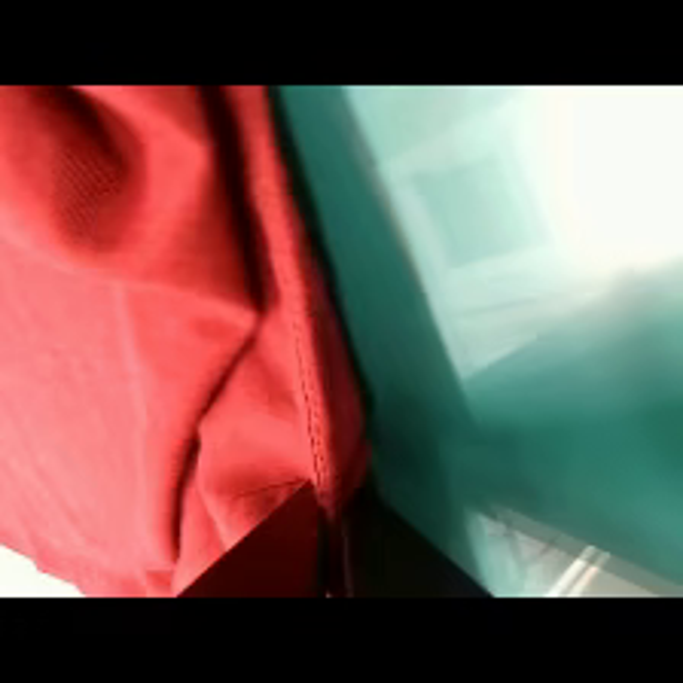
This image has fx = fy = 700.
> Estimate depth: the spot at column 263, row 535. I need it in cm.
~12.9 cm.
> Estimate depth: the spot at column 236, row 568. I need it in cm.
~11.8 cm.
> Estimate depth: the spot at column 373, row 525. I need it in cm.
~13.4 cm.
